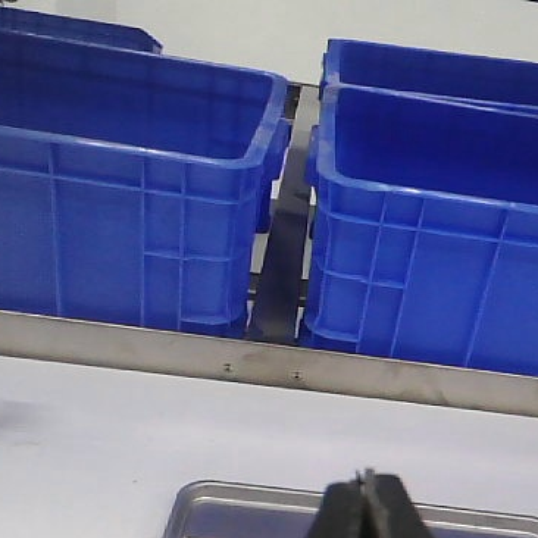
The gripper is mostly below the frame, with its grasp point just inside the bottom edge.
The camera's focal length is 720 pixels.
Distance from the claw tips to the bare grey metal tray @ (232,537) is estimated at 12.4 inches.
